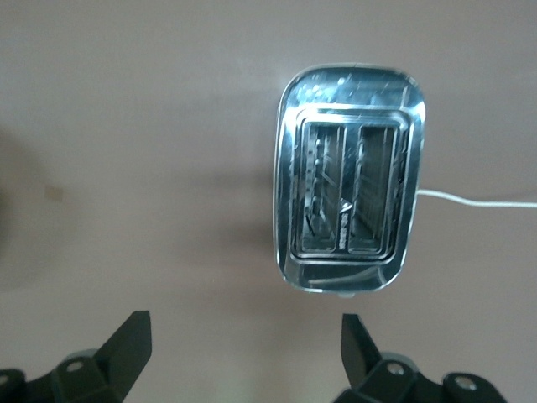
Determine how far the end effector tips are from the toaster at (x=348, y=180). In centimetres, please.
22.4 centimeters
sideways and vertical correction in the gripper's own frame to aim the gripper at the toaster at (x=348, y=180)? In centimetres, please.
right: 9.6 centimeters and up: 6.1 centimeters
